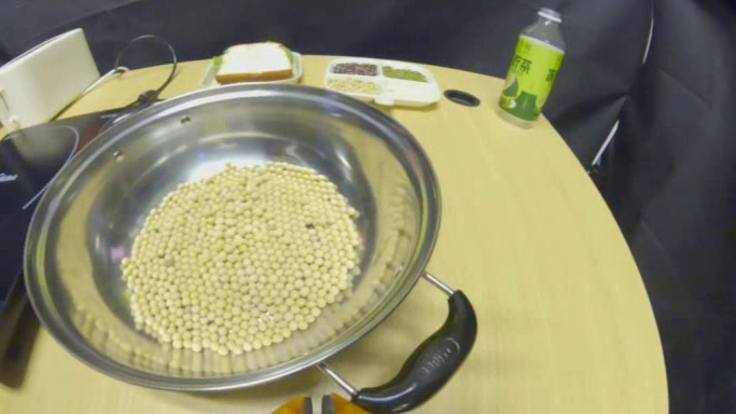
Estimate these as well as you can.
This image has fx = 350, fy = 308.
The straight-line distance between the surface at <50, 176> and the surface at <341, 44> is 24.7 inches.
The distance between the lens and the surface at <50, 176> is 9.0 inches.
Of the surface at <355, 135> and the surface at <481, 410>, the shallower in depth is the surface at <481, 410>.
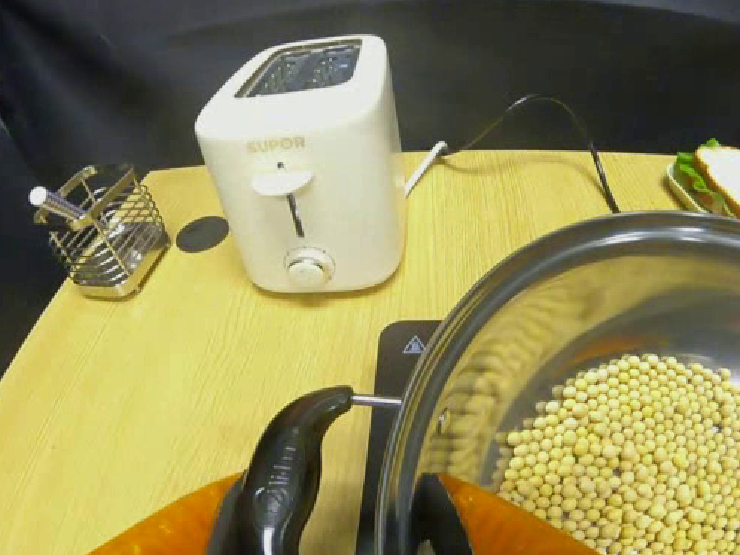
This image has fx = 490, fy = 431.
The straight-line distance between the surface at <70, 112> and the surface at <496, 158> is 22.0 inches.
The distance between the lens and the surface at <173, 378> is 11.8 inches.
Of the surface at <191, 292> and the surface at <70, 112>, the shallower in depth is the surface at <191, 292>.
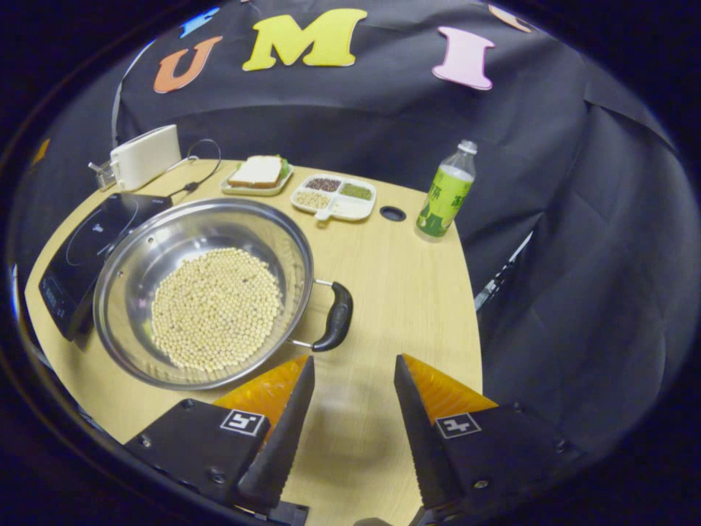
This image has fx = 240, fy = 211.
The straight-line distance between the surface at <198, 135> and the surface at <245, 104> is 9.2 inches.
The distance between the lens and the surface at <482, 283> is 37.0 inches.
Of the surface at <448, 253> and the surface at <245, 104>, the shallower in depth is the surface at <448, 253>.
